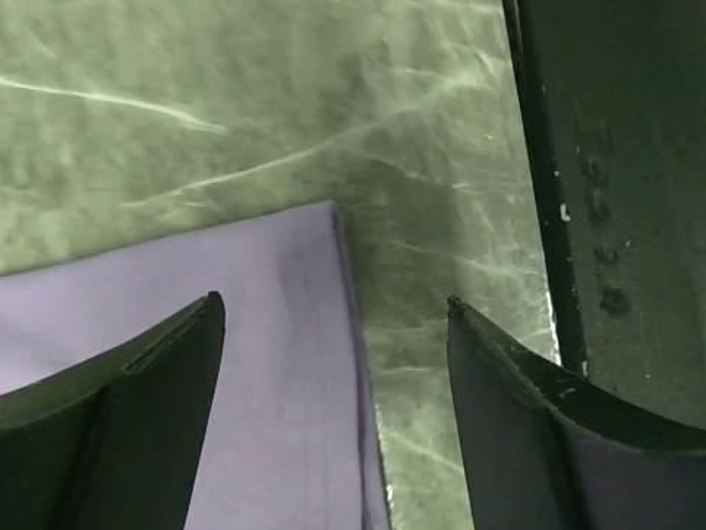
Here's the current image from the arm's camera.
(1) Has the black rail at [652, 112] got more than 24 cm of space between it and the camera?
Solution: no
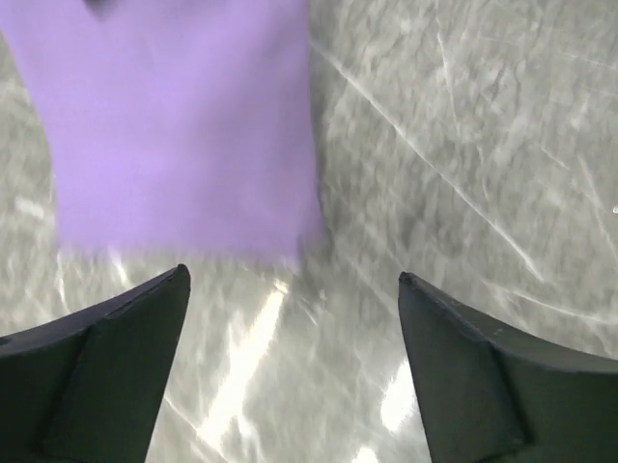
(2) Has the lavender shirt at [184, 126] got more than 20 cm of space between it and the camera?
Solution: yes
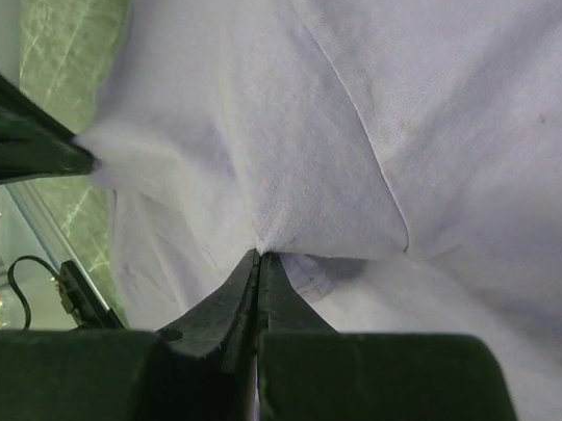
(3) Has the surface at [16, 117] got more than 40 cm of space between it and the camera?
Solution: no
